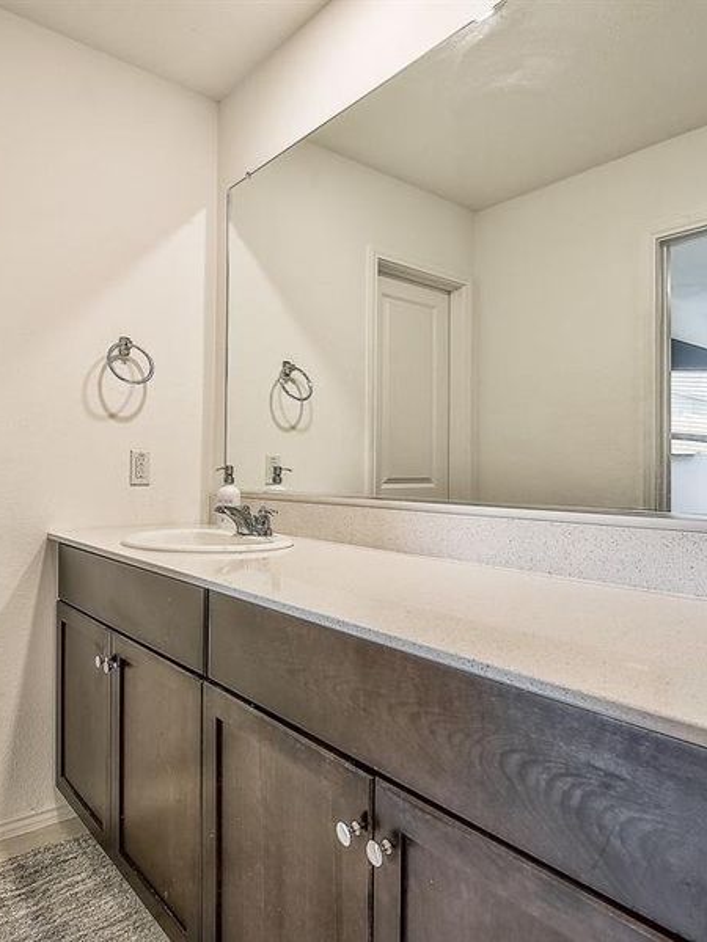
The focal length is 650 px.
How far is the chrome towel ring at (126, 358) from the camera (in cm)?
204.1
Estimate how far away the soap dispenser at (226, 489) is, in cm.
194.2
